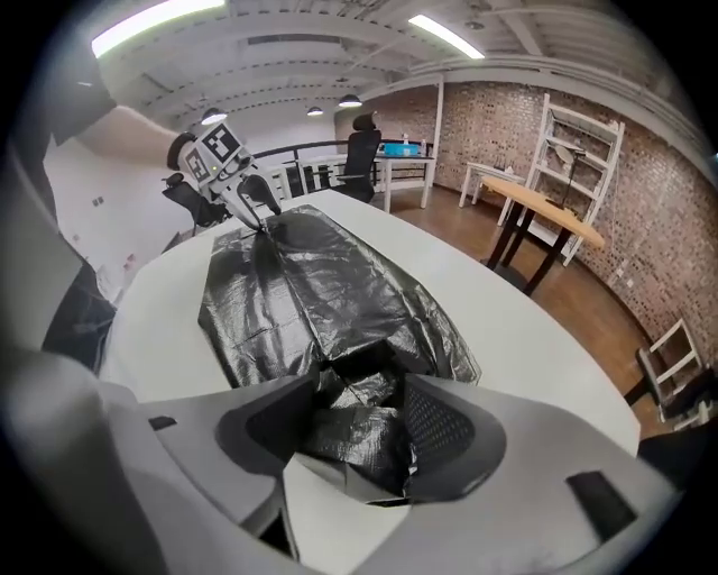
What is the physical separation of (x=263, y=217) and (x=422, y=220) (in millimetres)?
2145

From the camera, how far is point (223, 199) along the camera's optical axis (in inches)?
9.16

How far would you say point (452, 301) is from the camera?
162 mm

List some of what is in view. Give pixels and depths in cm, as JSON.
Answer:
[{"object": "bag", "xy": [325, 280], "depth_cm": 14.7}]

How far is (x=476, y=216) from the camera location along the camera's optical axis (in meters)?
2.251

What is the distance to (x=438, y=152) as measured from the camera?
9.529 ft

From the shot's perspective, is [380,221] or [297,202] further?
[297,202]

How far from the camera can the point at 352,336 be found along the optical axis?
0.378 ft

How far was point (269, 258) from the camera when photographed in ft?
0.567

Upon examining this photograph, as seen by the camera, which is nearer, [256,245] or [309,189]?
[256,245]

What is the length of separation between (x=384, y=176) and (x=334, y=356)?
11.735 feet

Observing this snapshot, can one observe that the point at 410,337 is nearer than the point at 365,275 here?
Yes

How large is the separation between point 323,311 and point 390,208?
265.5 centimetres

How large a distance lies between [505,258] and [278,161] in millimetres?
5840

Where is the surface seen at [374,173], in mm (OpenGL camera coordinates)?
(245, 2183, -2819)

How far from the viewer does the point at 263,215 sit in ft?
1.272

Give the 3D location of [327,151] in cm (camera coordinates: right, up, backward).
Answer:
(-111.4, 452.8, -457.9)

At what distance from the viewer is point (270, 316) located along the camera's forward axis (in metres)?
0.129
